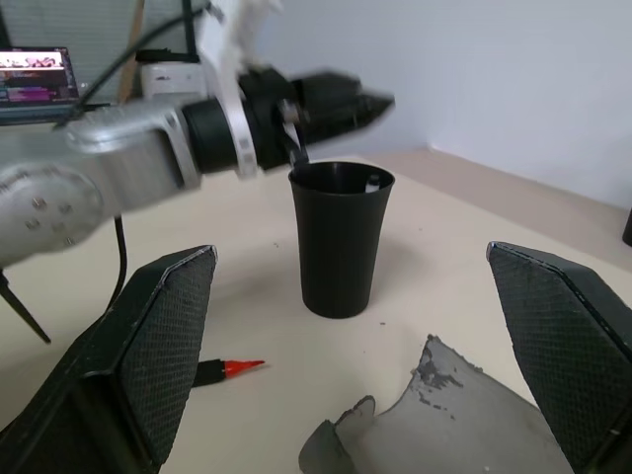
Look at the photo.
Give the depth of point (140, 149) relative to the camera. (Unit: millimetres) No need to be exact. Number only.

204

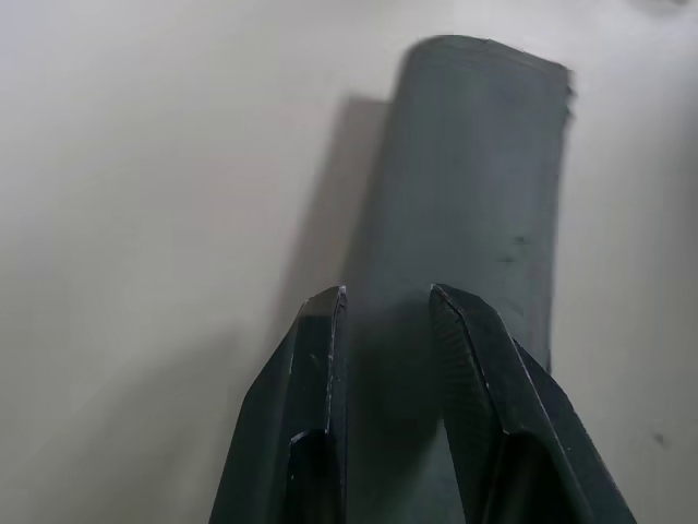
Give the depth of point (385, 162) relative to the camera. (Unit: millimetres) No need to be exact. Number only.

128

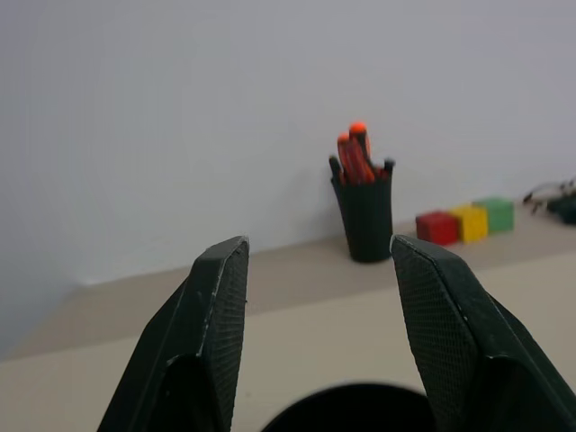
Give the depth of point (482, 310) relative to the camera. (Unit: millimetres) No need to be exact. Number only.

64

